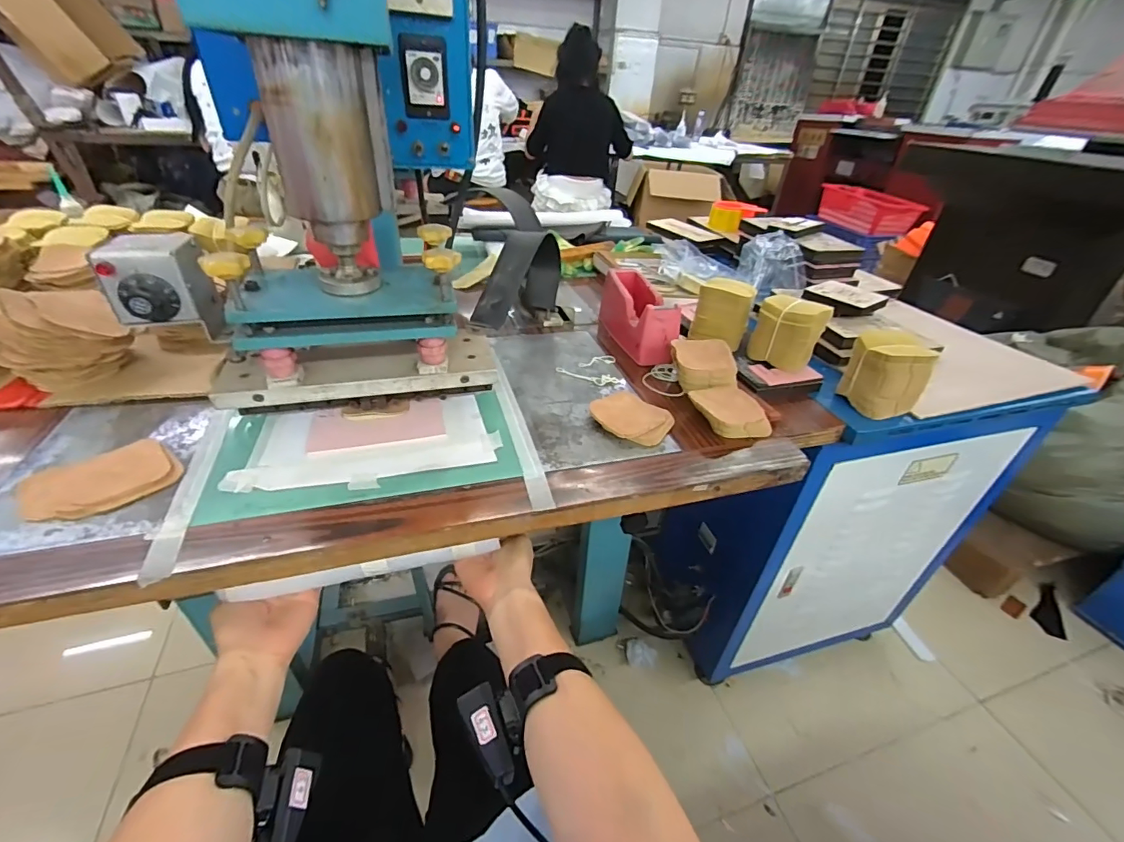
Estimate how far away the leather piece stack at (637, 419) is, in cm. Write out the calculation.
Opposite edges: (593, 401), (665, 438)
Real size: about 10.6 cm
Size in pixels = sqrt((665 - 593)^2 + (438 - 401)^2) = 81 px
Focal length: about 470 px
Depth = focal length * real size / size in pixels = 470 * 10.6 / 81 = 61.5 cm
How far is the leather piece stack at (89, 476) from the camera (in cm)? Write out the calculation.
Opposite edges: (17, 509), (179, 459)
Real size: about 17.1 cm
Size in pixels = sqrt((179 - 17)^2 + (509 - 459)^2) = 170 px
Depth = focal length * real size / size in pixels = 470 * 17.1 / 170 = 47.3 cm
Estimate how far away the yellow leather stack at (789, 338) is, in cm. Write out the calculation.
Opposite edges: (802, 298), (778, 369)
Real size: about 11.4 cm
Size in pixels = sqrt((802 - 778)^2 + (369 - 298)^2) = 75 px
Depth = focal length * real size / size in pixels = 470 * 11.4 / 75 = 71.4 cm
